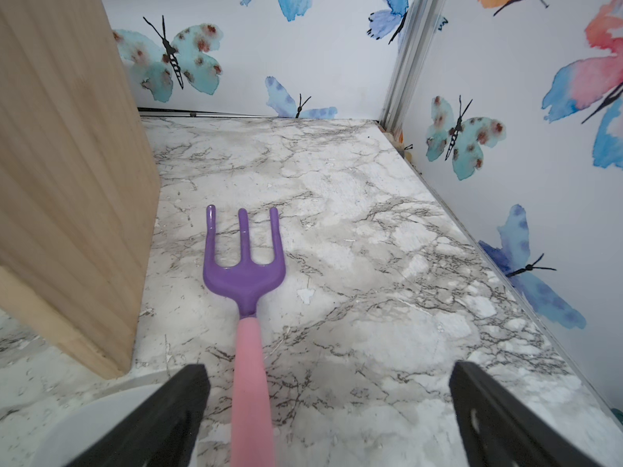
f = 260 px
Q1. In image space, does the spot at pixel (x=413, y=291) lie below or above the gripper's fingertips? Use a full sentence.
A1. In the 2D image, the spot at pixel (x=413, y=291) is above the gripper's fingertips.

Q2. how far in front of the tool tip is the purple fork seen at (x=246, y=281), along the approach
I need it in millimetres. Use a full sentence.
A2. Depth-wise, along the approach, the purple fork seen at (x=246, y=281) lies in front of the fingers by 117 millimetres.

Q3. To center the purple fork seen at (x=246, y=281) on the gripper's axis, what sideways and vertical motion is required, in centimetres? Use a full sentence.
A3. In the tool frame, pointing the fingers straight at the purple fork seen at (x=246, y=281) calls for a shift of 7.0 centimetres left and 4.5 centimetres down.

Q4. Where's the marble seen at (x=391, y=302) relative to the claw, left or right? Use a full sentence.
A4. The side of the gripper that the marble seen at (x=391, y=302) is on is the right.

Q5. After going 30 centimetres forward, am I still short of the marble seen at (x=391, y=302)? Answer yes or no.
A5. no

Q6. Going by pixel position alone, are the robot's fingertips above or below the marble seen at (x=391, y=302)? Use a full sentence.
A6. In the picture, the robot's fingertips are below the marble seen at (x=391, y=302).

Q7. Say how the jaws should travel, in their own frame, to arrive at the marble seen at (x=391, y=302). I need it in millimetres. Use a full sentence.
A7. Measured from the fingertips in the gripper frame, the marble seen at (x=391, y=302) lies 59 millimetres right, 77 millimetres down and 130 millimetres forward.

